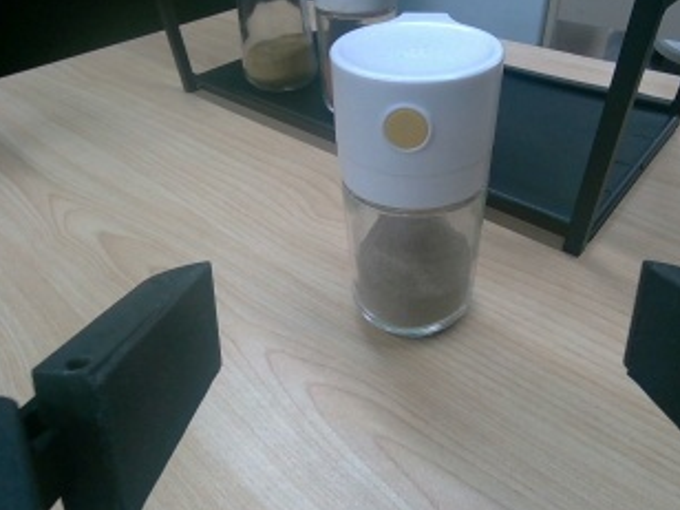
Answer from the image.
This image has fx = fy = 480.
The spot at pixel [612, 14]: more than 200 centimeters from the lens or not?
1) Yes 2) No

2

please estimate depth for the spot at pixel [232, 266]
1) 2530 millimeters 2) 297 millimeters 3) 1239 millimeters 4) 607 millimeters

2

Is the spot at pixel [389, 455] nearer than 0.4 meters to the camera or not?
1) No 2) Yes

2

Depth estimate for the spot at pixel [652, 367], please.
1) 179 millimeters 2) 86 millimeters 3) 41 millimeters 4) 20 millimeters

2

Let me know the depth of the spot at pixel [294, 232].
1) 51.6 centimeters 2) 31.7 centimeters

2

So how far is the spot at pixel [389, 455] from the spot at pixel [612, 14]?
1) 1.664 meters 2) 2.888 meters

1

